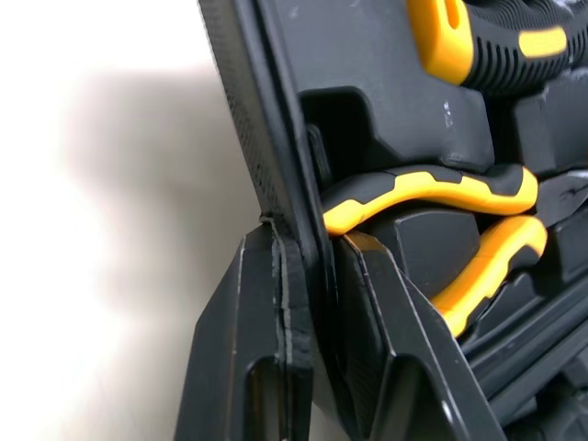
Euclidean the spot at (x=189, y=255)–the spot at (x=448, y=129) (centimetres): 9.8
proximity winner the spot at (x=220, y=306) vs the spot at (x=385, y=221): spot at (x=220, y=306)
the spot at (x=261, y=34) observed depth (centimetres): 6.9
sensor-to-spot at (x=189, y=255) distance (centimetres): 13.5
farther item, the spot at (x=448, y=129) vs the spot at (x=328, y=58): spot at (x=448, y=129)
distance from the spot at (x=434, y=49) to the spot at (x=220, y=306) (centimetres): 8.7
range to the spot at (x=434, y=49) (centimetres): 9.7
